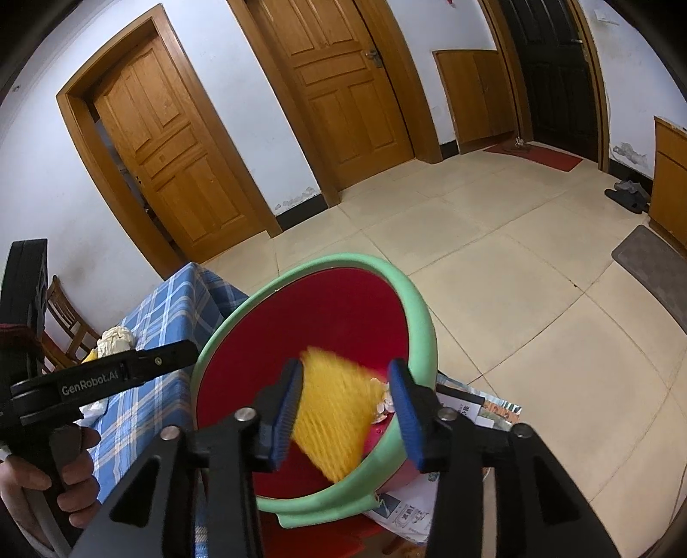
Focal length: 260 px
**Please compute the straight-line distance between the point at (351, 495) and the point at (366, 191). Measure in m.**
around 1.82 m

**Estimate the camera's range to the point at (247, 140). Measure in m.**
around 1.31 m

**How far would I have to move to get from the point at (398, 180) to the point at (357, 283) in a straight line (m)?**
around 1.69 m

